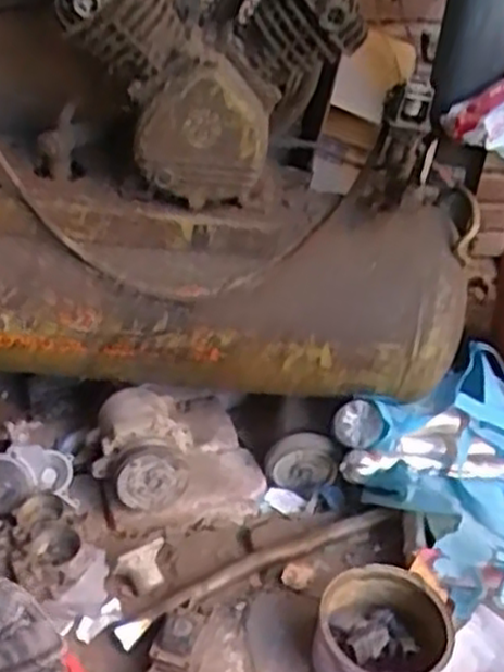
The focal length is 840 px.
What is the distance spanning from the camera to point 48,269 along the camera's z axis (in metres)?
1.02

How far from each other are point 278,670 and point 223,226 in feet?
1.75

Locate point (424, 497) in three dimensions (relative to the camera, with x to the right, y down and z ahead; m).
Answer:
(0.215, 0.203, 1.064)

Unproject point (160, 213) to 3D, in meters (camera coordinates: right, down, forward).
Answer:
(-0.111, -0.147, 1.004)

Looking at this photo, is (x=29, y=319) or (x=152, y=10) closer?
(x=152, y=10)

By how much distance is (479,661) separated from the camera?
40.07 inches

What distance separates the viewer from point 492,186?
1531 millimetres

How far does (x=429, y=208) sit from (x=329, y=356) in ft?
0.75

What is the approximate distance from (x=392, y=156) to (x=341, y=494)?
18.65 inches

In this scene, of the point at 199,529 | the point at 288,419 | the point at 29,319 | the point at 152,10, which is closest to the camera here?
the point at 152,10

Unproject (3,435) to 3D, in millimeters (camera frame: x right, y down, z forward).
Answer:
(-352, 141, 1162)

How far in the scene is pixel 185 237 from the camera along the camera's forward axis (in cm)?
102.2

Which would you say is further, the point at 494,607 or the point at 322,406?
the point at 322,406

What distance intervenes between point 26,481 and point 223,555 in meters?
0.28

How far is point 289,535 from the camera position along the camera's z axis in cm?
114.5

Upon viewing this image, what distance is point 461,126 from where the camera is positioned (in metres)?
1.15

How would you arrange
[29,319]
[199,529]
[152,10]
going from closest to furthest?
[152,10]
[29,319]
[199,529]

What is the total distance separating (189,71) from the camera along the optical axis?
0.90 m

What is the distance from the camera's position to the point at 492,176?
1.51 metres

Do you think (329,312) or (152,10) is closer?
(152,10)

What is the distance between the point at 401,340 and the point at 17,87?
0.59m

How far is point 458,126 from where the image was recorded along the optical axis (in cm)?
115.2

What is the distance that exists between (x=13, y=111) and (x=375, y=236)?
19.75 inches
